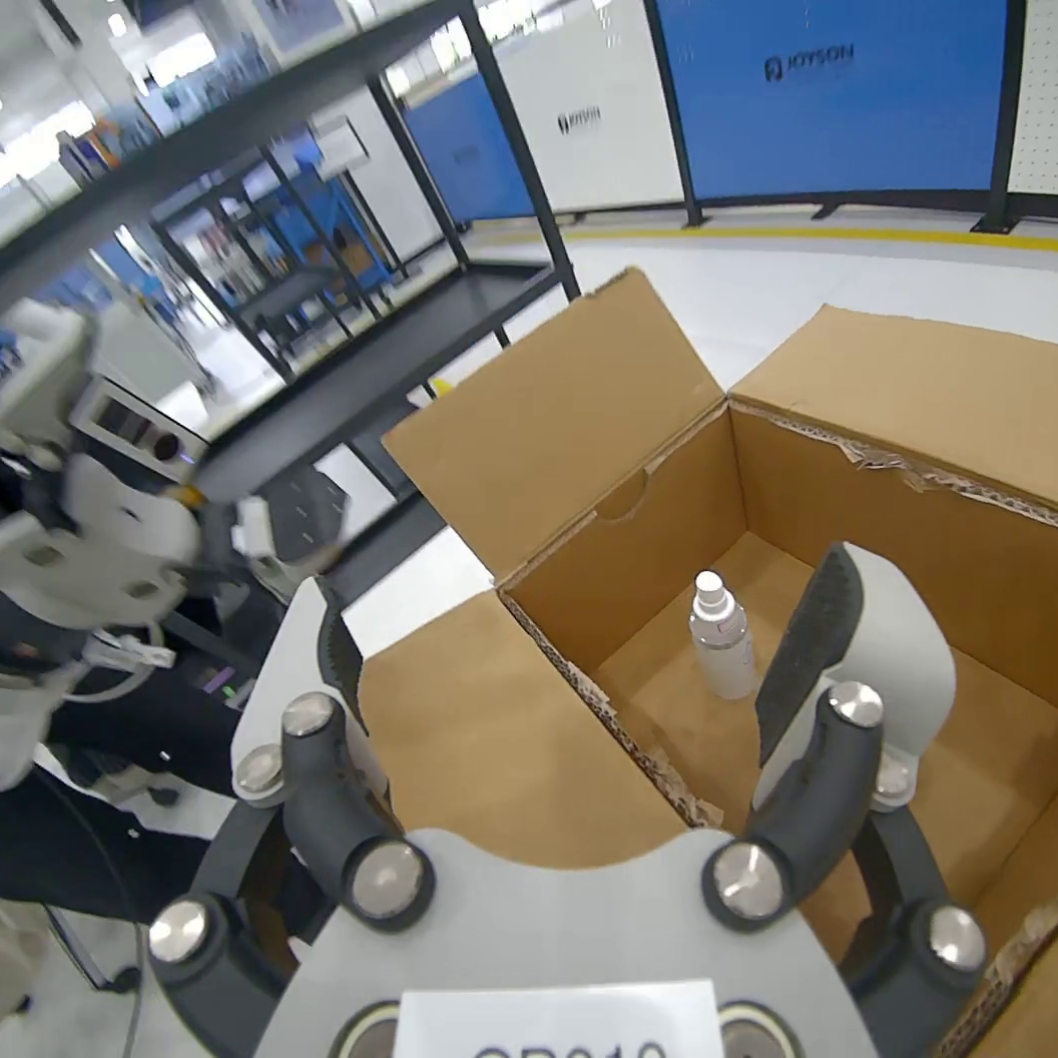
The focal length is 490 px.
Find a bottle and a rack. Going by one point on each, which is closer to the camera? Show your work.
Bottle: at (721, 636), depth: about 31.2 cm
Rack: at (366, 381), depth: about 72.5 cm
Compare the depths: 31.2 < 72.5
Answer: bottle
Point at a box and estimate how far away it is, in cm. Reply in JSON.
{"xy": [966, 560], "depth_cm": 28.6}
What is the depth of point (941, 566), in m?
0.307
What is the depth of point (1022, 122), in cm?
145.4
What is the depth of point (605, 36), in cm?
218.4
